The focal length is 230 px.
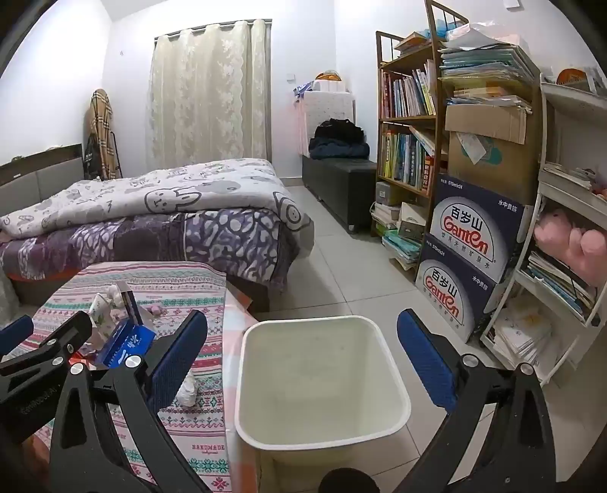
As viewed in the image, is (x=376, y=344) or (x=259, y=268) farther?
(x=259, y=268)

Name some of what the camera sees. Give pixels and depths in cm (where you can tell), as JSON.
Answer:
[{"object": "bookshelf", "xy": [415, 121], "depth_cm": 81.7}, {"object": "white rack", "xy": [569, 212]}, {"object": "white bin", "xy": [323, 379], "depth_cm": 45.9}]

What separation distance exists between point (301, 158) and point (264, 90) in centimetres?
92.1

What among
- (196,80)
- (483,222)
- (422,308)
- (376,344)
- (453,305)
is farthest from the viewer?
(196,80)

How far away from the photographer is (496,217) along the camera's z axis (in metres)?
0.482

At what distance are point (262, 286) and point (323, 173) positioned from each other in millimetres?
1208

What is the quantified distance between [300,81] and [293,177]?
1162mm

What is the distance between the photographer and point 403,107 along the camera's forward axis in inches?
33.73

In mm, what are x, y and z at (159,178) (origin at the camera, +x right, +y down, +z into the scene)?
(-925, -445, 1247)

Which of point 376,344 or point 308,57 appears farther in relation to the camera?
point 308,57

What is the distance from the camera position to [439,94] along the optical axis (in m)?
0.593

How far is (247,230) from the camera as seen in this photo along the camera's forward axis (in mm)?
622

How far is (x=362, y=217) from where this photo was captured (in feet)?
4.378

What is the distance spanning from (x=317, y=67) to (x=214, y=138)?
144.7 cm

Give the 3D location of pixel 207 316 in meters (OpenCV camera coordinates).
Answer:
(-0.178, 0.126, 0.394)

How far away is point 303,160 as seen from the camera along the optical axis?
242.7 centimetres

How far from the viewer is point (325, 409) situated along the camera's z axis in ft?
1.409

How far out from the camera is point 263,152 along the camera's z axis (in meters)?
2.409
